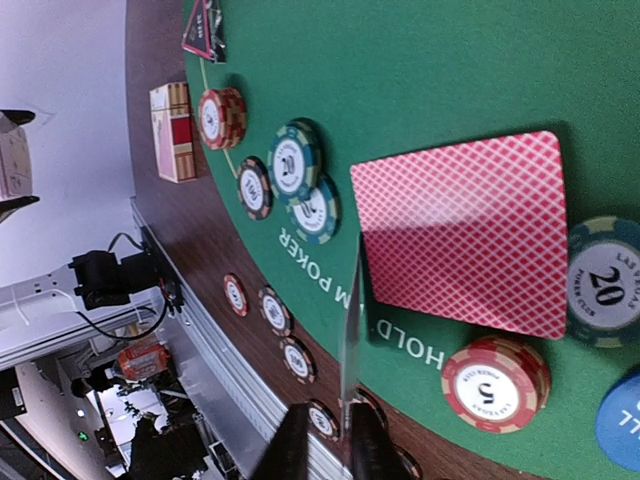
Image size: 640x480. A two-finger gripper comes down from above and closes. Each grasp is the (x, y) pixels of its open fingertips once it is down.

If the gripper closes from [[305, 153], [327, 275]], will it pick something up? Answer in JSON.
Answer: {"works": false, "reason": "finger_hits_object"}

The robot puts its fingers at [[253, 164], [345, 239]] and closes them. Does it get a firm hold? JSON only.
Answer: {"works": false, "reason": "slips"}

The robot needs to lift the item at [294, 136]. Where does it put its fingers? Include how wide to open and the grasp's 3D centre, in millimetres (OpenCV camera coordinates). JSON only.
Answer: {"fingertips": [[288, 101], [309, 223]], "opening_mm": 63, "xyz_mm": [-13, -38, 167]}

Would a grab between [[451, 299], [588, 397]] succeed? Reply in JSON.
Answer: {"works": false, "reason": "slips"}

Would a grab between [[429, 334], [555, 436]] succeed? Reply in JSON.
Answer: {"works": true}

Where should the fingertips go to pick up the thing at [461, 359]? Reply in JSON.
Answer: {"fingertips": [[433, 339], [558, 428]]}

